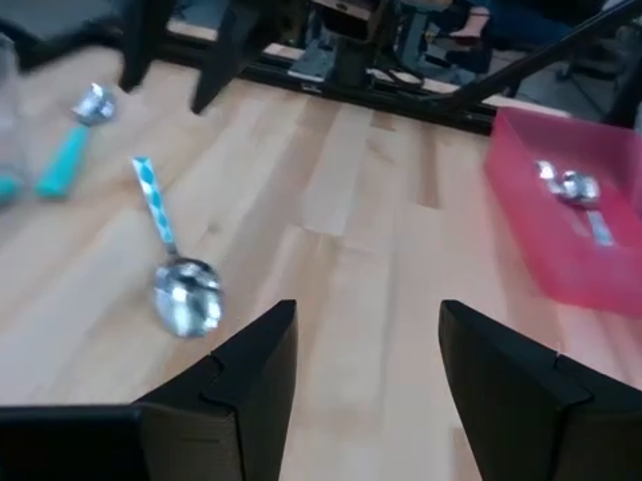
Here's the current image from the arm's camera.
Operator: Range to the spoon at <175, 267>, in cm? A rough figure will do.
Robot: 29cm
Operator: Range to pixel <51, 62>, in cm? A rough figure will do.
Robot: 54cm
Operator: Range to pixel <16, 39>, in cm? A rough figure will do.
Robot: 51cm
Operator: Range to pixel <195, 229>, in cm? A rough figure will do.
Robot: 34cm
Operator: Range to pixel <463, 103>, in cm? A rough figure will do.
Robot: 58cm
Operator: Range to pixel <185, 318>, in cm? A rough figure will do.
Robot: 27cm
